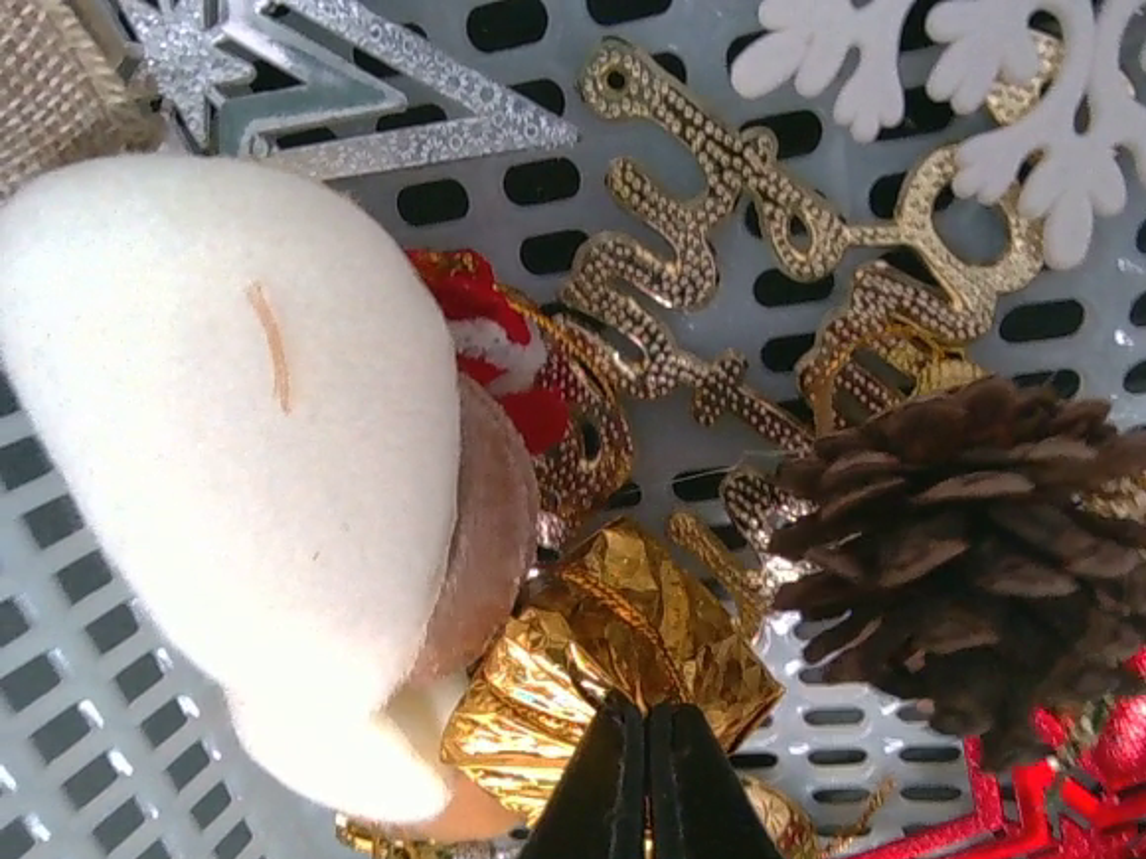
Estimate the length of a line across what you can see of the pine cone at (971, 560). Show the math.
Real size ≈ 3.9 cm
Edges: (964, 387), (979, 734)
Size in the image = √((979 − 964)² + (734 − 387)²) = 347 px
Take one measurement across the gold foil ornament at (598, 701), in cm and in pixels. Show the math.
Real size ≈ 3.8 cm
Edges: (500, 800), (708, 592)
Size in the image = √((708 − 500)² + (800 − 592)²) = 294 px
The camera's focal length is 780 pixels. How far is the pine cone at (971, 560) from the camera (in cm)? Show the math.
Distance = focal length × real size / size in the image = 780 × 3.9 / 347 = 8.8 cm
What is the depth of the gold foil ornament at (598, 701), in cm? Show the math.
Distance = focal length × real size / size in the image = 780 × 3.8 / 294 = 10.1 cm
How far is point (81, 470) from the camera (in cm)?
9.8
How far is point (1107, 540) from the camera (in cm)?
8.3
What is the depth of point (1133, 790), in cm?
12.1
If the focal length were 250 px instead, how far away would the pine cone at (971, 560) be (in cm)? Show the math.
Distance = focal length × real size / size in the image = 250 × 3.9 / 347 = 2.8 cm
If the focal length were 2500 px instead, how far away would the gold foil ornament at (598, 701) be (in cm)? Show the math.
Distance = focal length × real size / size in the image = 2500 × 3.8 / 294 = 32.3 cm
